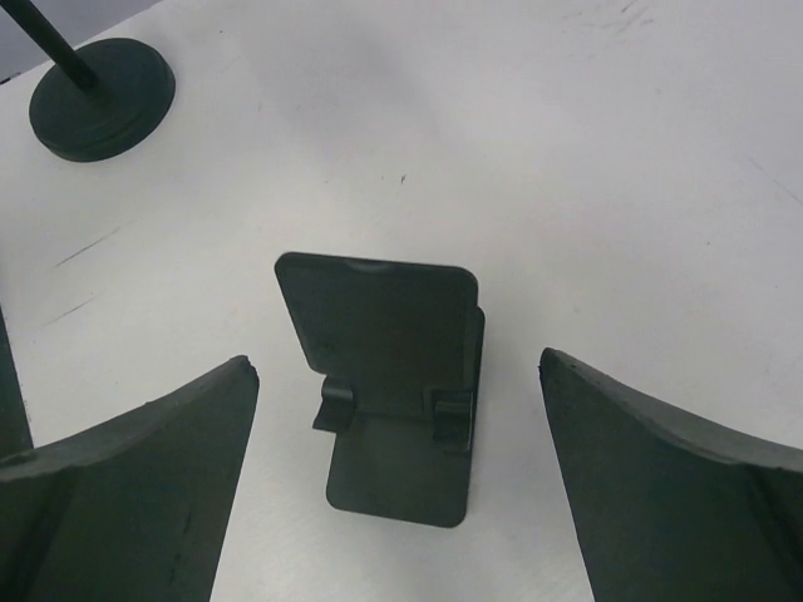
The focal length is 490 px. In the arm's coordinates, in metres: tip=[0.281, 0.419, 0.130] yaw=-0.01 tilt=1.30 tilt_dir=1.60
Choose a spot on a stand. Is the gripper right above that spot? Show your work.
Stand: pixel (392, 339)
Spot straight below the gripper: (426, 418)
Gap right in the image ≈ -0.006 m
Gap up in the image ≈ 0.019 m
Image right, in the arm's axes = (cos(yaw), sin(yaw)) = (cos(-0.01), sin(-0.01)) = (1.000, -0.010)
Image up, in the arm's axes = (-sin(yaw), cos(yaw)) = (0.010, 1.000)
Move = gap right × image right + gap up × image up = -0.006 × (1.000, -0.010) + 0.019 × (0.010, 1.000) = (-0.006, 0.019) m
Target = tip + move = (0.281, 0.419) + (-0.006, 0.019) = (0.275, 0.438) m
Length of the move = √((-0.006)² + 0.019²) = 0.01992 m
Lined up (within 0.02 m)? 0.01992 < 0.02, so yes
